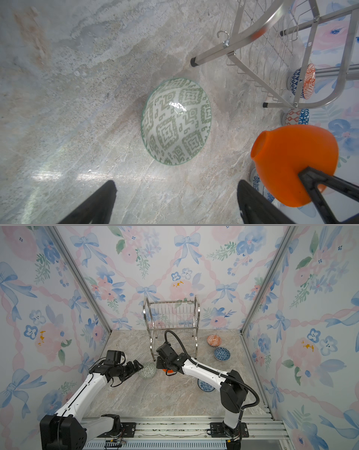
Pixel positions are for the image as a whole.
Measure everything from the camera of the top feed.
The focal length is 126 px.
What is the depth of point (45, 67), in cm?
14.3
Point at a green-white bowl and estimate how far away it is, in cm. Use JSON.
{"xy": [176, 121], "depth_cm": 23.4}
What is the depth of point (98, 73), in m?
0.169
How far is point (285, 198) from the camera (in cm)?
15.4
